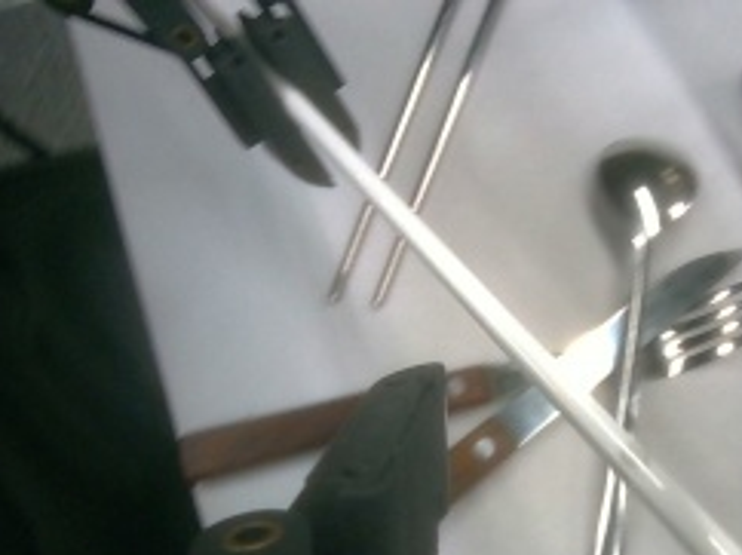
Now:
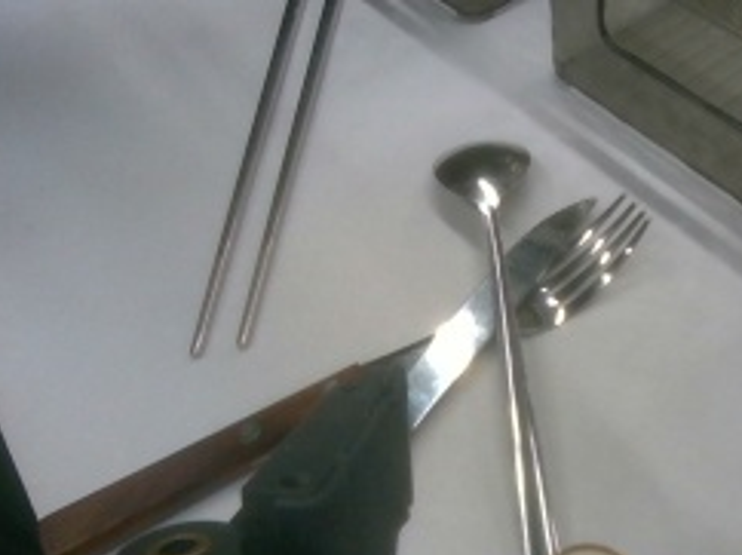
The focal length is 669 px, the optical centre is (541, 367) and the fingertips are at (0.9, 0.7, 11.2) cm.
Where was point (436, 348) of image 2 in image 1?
[562, 364]
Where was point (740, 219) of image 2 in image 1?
out of view
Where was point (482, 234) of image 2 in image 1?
[628, 255]
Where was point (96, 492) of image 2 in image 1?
[233, 424]
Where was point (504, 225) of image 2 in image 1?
[653, 255]
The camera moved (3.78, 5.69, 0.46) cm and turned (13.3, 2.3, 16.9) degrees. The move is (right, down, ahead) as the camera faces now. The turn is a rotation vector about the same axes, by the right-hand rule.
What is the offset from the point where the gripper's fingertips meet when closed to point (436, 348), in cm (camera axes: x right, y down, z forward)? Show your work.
Match in image 1: (562, 364)
Lens distortion: small
With the camera's turn undone = (562, 364) rotated by (-13.3, -2.3, -16.9) degrees = (557, 517)
Shift in y = 517 − 348 = 169 px
Pixels from centre = 517 − 367 = 150 px
Depth = (focal length × move down − pixels from centre × move ahead) ÷ shift = (669 × 5.69 − 150 × 0.46) ÷ 169 = (3806.61 − 69) ÷ 169 = 3737.61 ÷ 169 = 22.1 cm
Right of the camera = (x − centre x) × depth ÷ focal length = (436 − 541) × 22.1 ÷ 669 = -3.5 cm
Down from the camera = (y − centre y) × depth ÷ focal length = (348 − 367) × 22.1 ÷ 669 = -0.6 cm
Offset = (right, down, depth) − fingertips = (-3.5, -0.6, 22.1) − (0.9, 0.7, 11.2) = (-4.4, -1.3, 10.9) cm
If I closed now, would that point be between the fingertips? no
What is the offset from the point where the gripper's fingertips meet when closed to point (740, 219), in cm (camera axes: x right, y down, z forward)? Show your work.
Match in image 1: out of view, so can't triangulate
Estimated depth ≈ 24.2 cm
Right of the camera = (x − centre x) × depth ÷ focal length = (740 − 541) × 24.2 ÷ 669 = 7.2 cm
Down from the camera = (y − centre y) × depth ÷ focal length = (219 − 367) × 24.2 ÷ 669 = -5.4 cm
Offset = (right, down, depth) − fingertips = (7.2, -5.4, 24.2) − (0.9, 0.7, 11.2) = (6.3, -6.1, 13.0) cm
If I closed now, would that point be between the fingertips? no
